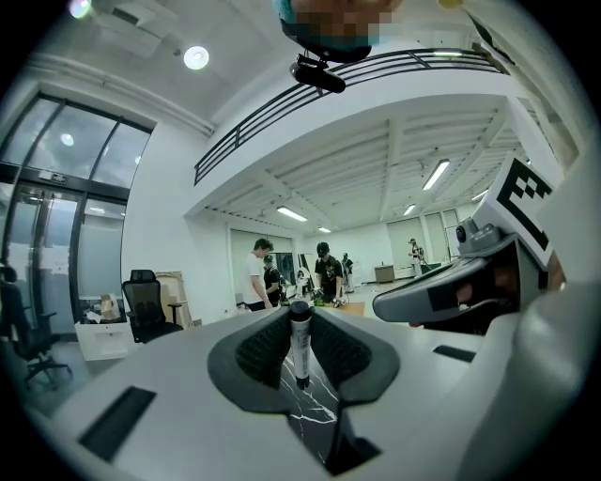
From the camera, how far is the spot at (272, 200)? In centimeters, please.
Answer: 324 cm
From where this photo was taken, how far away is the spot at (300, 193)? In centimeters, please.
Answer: 312 cm
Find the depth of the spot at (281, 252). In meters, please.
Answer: 6.00 m
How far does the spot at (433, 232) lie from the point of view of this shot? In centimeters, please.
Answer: 500 cm
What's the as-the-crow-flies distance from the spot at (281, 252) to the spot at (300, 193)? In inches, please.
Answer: 133 in
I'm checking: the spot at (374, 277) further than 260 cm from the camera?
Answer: Yes
